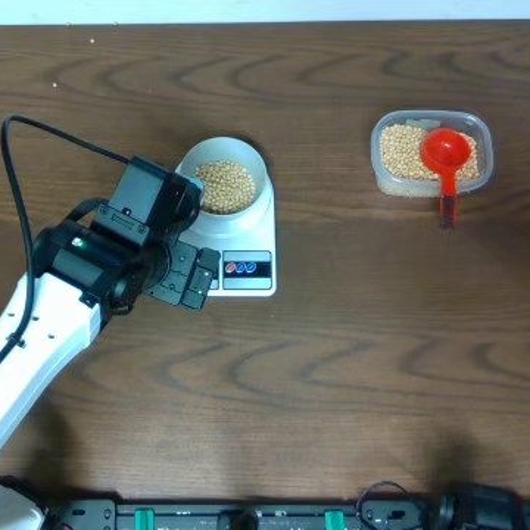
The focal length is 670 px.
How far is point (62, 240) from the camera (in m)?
0.524
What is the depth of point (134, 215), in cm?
56.7
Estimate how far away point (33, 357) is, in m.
0.468
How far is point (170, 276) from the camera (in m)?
0.690
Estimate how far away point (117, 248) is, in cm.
53.0
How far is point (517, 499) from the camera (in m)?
0.695
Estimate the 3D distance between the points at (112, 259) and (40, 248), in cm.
5.6
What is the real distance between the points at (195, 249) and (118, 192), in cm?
13.9
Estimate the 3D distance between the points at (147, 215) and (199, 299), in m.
0.166
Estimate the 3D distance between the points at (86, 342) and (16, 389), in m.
0.079
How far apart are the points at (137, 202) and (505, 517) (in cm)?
48.8
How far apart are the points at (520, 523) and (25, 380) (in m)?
0.525
